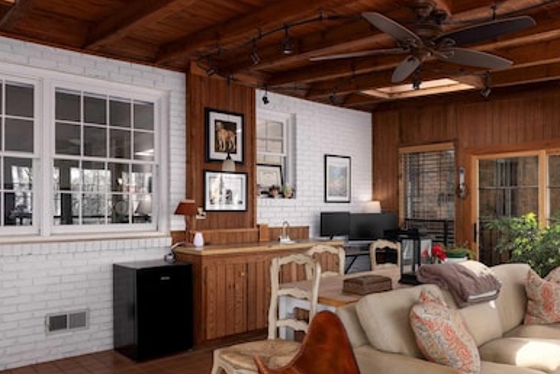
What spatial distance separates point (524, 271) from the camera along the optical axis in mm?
3941

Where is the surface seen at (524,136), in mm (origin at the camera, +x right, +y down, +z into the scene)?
(2946, -610, 5864)

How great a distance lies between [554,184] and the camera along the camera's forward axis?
18.5ft

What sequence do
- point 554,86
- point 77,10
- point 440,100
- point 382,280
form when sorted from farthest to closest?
point 440,100
point 554,86
point 77,10
point 382,280

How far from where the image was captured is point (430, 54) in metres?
3.19

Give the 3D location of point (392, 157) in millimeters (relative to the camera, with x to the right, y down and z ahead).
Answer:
(1666, -439, 7396)

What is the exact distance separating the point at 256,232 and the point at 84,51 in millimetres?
2555

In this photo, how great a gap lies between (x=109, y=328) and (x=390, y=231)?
359cm

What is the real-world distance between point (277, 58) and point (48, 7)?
192 centimetres

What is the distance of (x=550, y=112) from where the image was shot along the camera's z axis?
5.65 meters

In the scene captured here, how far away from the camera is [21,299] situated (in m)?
4.71

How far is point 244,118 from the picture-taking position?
609 centimetres

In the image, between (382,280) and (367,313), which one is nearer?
(367,313)

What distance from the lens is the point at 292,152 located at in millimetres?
6750

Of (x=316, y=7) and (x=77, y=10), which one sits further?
(x=77, y=10)

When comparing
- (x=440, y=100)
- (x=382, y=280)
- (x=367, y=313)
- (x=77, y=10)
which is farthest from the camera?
(x=440, y=100)

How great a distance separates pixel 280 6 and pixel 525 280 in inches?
111

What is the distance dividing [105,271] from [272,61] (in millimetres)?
2583

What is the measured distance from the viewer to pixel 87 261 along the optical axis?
5.04 m

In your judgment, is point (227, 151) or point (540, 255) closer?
point (540, 255)

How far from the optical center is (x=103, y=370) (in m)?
4.53

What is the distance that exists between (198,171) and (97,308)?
168 centimetres

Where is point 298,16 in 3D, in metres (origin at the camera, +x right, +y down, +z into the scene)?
(0.15, -1.26, 3.86)
